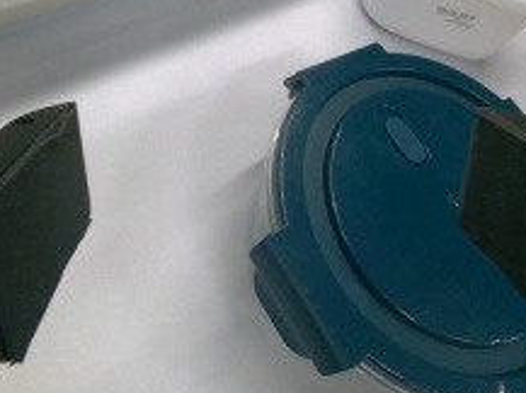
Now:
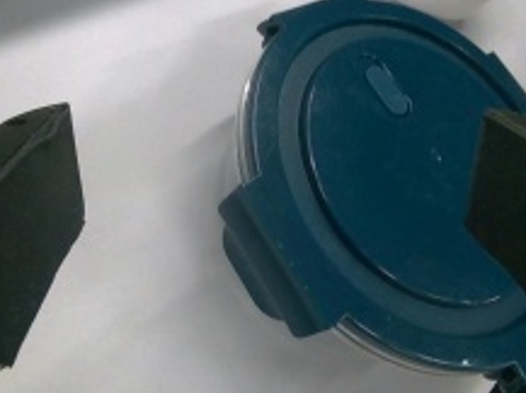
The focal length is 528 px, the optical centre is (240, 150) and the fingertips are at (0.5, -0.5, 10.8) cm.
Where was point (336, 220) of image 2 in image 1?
[359, 265]
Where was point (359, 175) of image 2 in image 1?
[380, 223]
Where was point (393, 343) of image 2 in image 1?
[414, 382]
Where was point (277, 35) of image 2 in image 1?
[302, 90]
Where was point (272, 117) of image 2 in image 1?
[298, 170]
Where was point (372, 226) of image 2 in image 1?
[392, 271]
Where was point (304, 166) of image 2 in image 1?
[328, 216]
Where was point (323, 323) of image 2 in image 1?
[347, 363]
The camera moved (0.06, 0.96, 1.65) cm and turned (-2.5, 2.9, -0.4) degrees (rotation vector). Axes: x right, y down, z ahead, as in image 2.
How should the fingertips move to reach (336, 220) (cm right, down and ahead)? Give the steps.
Match in image 1: (359, 265)
Lens distortion: small
Without the rotation = (359, 265) rotated by (2.5, -2.9, 0.4) degrees = (330, 241)
Shift in y = 241 - 220 = 21 px
Pixels from centre = 241 - 150 = 91 px
Depth = (focal length * move down - pixels from centre * move ahead) / shift = (528 * 0.96 - 91 * 1.65) / 21 = (506.88 - 150.15) / 21 = 356.73 / 21 = 17.0 cm
Right of the camera = (x - centre x) * depth / focal length = (336 - 240) * 17.0 / 528 = 3.1 cm
Down from the camera = (y - centre y) * depth / focal length = (220 - 150) * 17.0 / 528 = 2.3 cm
Offset = (right, down, depth) - fingertips = (3.1, 2.3, 17.0) - (0.5, -0.5, 10.8) = (2.6, 2.8, 6.2) cm
If I closed now, would that point be between the fingertips? no
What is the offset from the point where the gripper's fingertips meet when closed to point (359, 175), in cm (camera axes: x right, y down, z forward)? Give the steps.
Match in image 1: (380, 223)
Lens distortion: small
Without the rotation = (380, 223) rotated by (2.5, -2.9, 0.4) degrees = (351, 200)
Shift in y = 200 - 175 = 25 px
Pixels from centre = 200 - 150 = 50 px
Depth = (focal length * move down - pixels from centre * move ahead) / shift = (528 * 0.96 - 50 * 1.65) / 25 = (506.88 - 82.5) / 25 = 424.38 / 25 = 17.0 cm
Right of the camera = (x - centre x) * depth / focal length = (359 - 240) * 17.0 / 528 = 3.8 cm
Down from the camera = (y - centre y) * depth / focal length = (175 - 150) * 17.0 / 528 = 0.8 cm
Offset = (right, down, depth) - fingertips = (3.8, 0.8, 17.0) - (0.5, -0.5, 10.8) = (3.3, 1.3, 6.2) cm
If I closed now, would that point be between the fingertips? no
